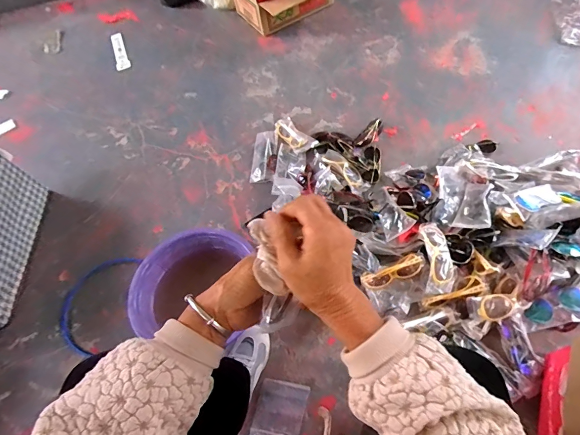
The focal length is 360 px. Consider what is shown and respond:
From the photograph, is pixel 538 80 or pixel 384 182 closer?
pixel 384 182

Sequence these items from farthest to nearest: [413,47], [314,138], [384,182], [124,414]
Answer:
[413,47], [314,138], [384,182], [124,414]

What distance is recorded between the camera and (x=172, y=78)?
1.365 m

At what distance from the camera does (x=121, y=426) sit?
12.46 inches

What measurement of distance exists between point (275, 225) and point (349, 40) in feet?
4.216

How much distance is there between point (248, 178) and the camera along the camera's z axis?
1085mm

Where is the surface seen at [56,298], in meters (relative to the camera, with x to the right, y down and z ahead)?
(-0.570, 0.199, 0.931)

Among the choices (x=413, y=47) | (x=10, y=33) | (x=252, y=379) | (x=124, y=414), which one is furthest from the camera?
(x=10, y=33)

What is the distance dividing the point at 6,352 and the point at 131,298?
13.92 inches

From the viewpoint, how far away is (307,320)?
2.744 ft

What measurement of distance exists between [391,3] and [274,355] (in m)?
1.530

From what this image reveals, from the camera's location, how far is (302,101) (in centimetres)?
123.6

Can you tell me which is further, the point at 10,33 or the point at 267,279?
the point at 10,33

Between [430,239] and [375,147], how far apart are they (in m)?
0.384

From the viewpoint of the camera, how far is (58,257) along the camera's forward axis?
1021mm

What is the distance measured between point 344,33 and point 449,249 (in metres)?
1.026

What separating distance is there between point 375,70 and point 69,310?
1.201 metres

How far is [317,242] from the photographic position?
303 mm

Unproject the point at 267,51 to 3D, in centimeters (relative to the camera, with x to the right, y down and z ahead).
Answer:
(-8.3, -65.8, 142.2)

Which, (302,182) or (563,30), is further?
(563,30)

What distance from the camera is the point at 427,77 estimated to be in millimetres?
1225

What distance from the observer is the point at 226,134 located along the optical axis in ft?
3.906

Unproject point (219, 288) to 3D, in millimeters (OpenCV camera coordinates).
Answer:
(-70, 72, 369)
